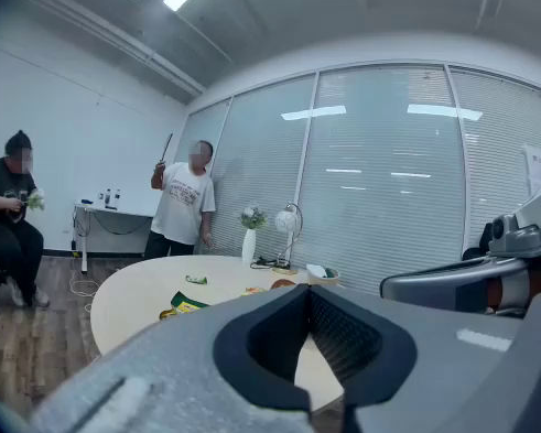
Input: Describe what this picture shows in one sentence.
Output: A wide-angle view past a gripper shows a room with a pale round table holding a vase of flowers and various small items, a standing person in a white T-shirt holding up a dark object, and a seated person in dark clothes on the left.
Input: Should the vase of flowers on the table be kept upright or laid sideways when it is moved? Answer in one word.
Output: Upright
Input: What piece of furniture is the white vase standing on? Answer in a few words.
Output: The round table
Input: The green packet @ (184, 305) or pixel (193, 141), which one's closer?
Output: the green packet @ (184, 305)
